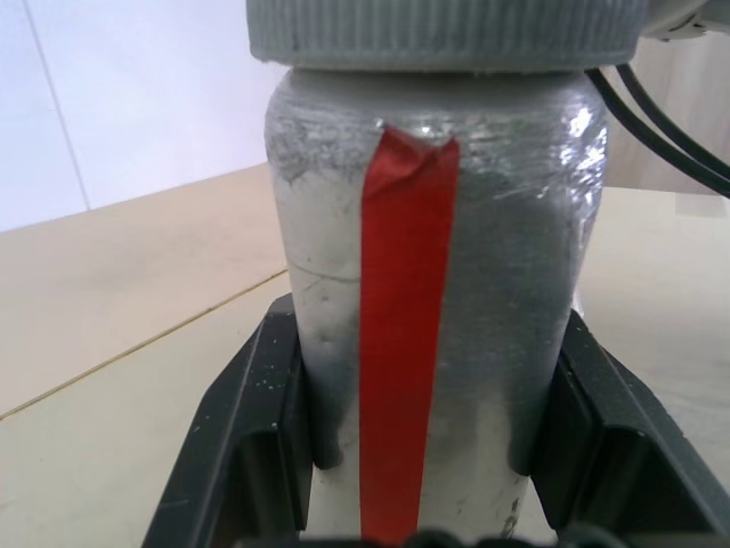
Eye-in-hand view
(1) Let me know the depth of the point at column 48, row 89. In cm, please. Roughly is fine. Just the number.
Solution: 56
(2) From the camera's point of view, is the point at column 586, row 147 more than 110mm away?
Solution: No.
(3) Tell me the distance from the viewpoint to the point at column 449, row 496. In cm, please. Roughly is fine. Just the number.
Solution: 7
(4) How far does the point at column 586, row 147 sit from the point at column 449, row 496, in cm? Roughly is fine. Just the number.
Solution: 6
